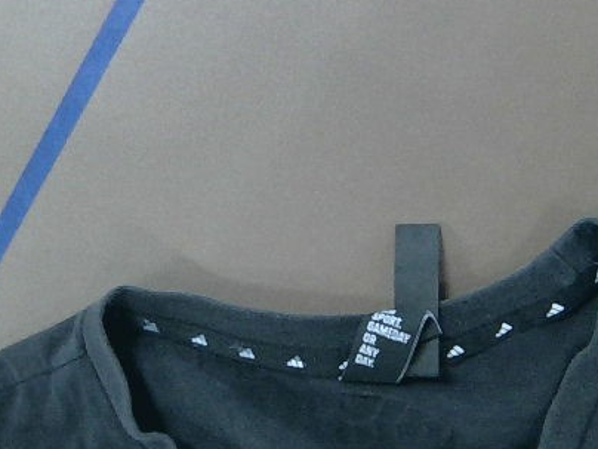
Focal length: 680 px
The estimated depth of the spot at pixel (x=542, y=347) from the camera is 24.8 cm.
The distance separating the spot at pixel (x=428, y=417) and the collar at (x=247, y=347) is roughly 7.3 cm.
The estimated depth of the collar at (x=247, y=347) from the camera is 26.2 cm.
